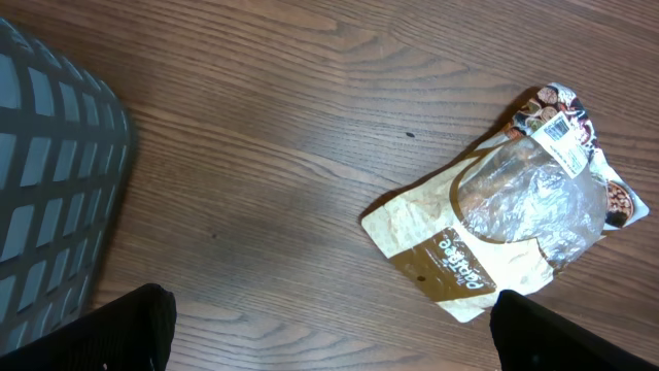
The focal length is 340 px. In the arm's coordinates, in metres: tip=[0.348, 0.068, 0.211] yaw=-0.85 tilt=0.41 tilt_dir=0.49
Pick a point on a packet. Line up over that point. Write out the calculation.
Packet: pixel (481, 232)
Going straight down, the gripper lands at: (305, 210)
Error right in the picture ~ 0.145 m
Error up in the picture ~ -0.012 m
Picture right, in the arm's axes = (cos(yaw), sin(yaw)) = (cos(-0.85), sin(-0.85)) = (0.660, -0.751)
Picture up, in the arm's axes = (-sin(yaw), cos(yaw)) = (0.751, 0.660)
Move = error right * picture right + error up * picture up = 0.145 * (0.660, -0.751) + (-0.012) * (0.751, 0.660) = (0.087, -0.117) m
Target = tip + move = (0.348, 0.068) + (0.087, -0.117) = (0.435, -0.049) m
Distance to move = sqrt(0.087**2 + (-0.117)**2) = 0.146 m
Lined up already (within 0.02 m)? 0.146 >= 0.02, so no
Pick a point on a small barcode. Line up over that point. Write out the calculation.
Small barcode: pixel (557, 129)
Going straight down, the gripper lands at: (305, 210)
Error right in the picture ~ 0.216 m
Error up in the picture ~ 0.076 m
Picture right, in the arm's axes = (cos(yaw), sin(yaw)) = (cos(-0.85), sin(-0.85)) = (0.660, -0.751)
Picture up, in the arm's axes = (-sin(yaw), cos(yaw)) = (0.751, 0.660)
Move = error right * picture right + error up * picture up = 0.216 * (0.660, -0.751) + 0.076 * (0.751, 0.660) = (0.200, -0.112) m
Target = tip + move = (0.348, 0.068) + (0.200, -0.112) = (0.548, -0.044) m
Distance to move = sqrt(0.200**2 + (-0.112)**2) = 0.229 m
Lined up already (within 0.02 m)? 0.229 >= 0.02, so no
